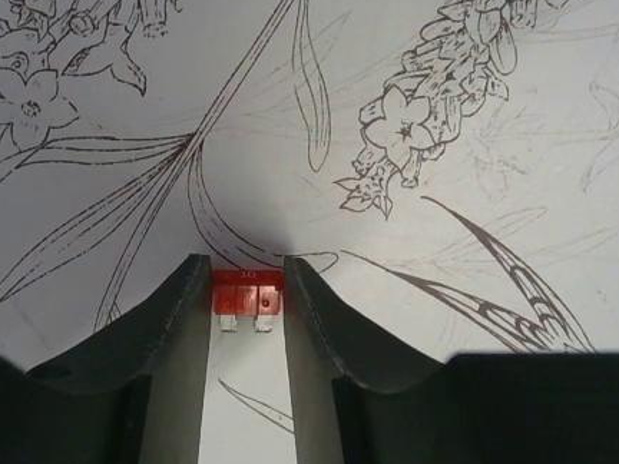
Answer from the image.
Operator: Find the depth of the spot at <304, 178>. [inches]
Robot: 5.8 inches
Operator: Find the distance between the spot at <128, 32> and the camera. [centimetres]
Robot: 12.8 centimetres
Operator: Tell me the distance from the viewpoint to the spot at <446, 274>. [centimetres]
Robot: 16.3 centimetres
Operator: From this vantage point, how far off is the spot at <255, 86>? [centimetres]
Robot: 13.7 centimetres
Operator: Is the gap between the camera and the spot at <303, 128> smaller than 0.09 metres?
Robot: no
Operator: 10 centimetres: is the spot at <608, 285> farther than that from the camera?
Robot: yes
